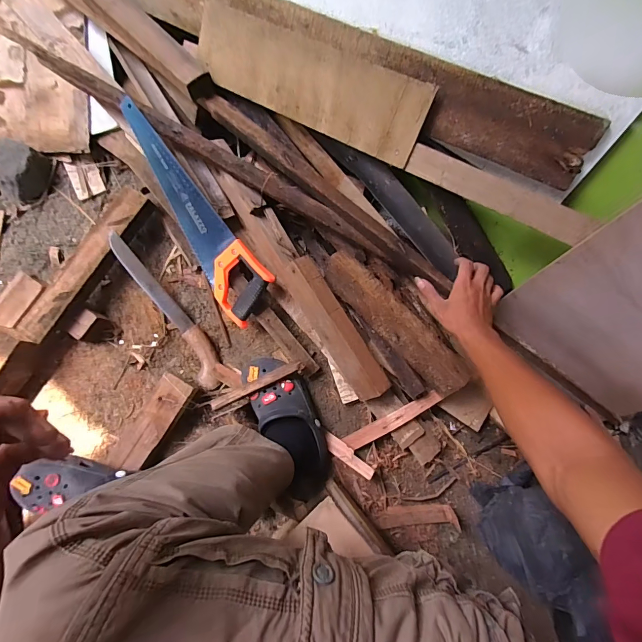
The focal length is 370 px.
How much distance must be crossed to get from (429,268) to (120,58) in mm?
761

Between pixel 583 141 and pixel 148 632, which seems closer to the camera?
pixel 148 632

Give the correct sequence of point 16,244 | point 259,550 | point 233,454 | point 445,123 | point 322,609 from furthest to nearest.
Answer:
point 16,244 > point 445,123 > point 233,454 > point 259,550 > point 322,609

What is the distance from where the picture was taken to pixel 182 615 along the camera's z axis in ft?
0.863

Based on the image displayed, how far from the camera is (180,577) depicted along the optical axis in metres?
0.278

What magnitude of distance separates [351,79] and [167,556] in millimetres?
670

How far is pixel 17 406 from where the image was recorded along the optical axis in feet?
0.591

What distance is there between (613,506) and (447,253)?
1.535 ft

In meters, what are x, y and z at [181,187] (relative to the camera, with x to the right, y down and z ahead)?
(-0.251, -0.241, 0.694)

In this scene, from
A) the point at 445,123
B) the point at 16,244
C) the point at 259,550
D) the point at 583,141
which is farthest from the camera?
the point at 16,244

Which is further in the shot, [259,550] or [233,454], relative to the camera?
[233,454]

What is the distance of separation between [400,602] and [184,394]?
0.530m

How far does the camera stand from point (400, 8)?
57.6 cm

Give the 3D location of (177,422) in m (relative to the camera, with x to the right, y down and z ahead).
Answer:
(-0.281, 0.201, 0.736)

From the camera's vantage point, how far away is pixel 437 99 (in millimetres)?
584

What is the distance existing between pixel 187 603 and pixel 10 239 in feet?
2.956

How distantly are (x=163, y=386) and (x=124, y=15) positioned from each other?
26.41 inches

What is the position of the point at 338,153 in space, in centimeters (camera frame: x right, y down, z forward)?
(3.5, -30.7, 69.2)

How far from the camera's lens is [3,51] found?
85.6cm

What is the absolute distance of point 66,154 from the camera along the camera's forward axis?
2.835 ft

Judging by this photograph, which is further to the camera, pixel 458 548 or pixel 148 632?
pixel 458 548

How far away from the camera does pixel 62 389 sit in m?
0.769

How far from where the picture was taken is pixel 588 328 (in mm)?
624
